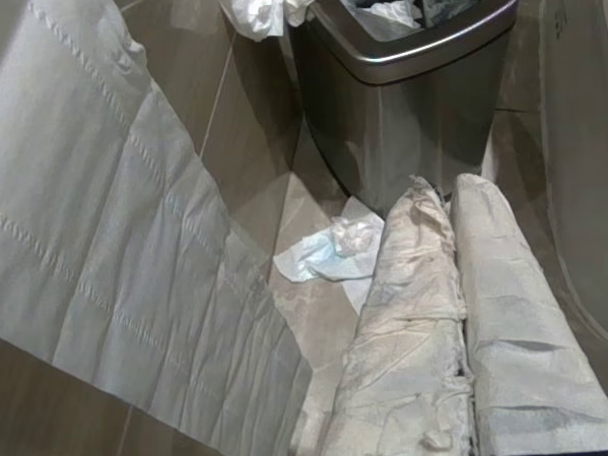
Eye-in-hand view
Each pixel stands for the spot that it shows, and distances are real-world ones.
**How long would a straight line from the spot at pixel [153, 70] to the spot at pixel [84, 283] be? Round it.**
Looks like 29 cm.

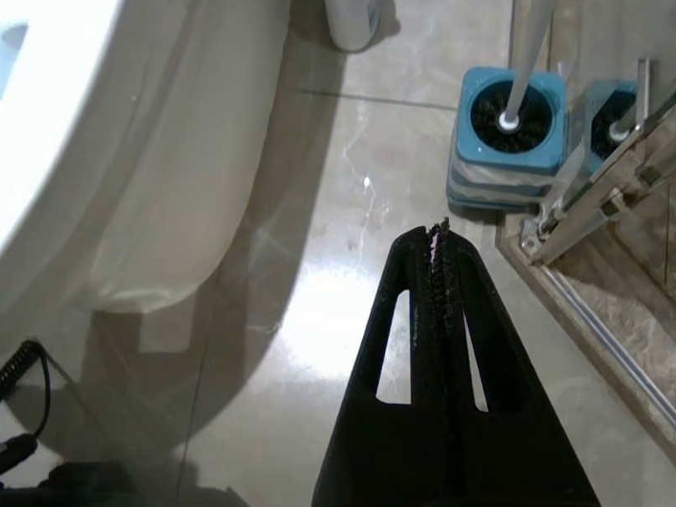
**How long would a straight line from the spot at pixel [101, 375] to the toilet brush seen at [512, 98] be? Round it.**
Looks like 59 cm.

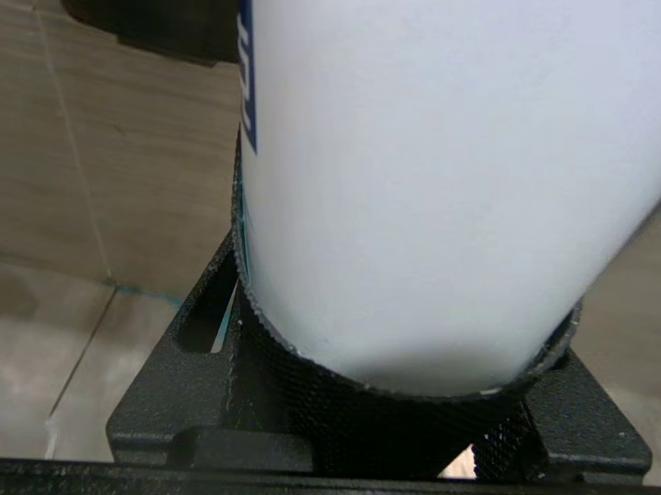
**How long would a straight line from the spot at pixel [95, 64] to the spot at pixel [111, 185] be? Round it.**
Looks like 11 cm.

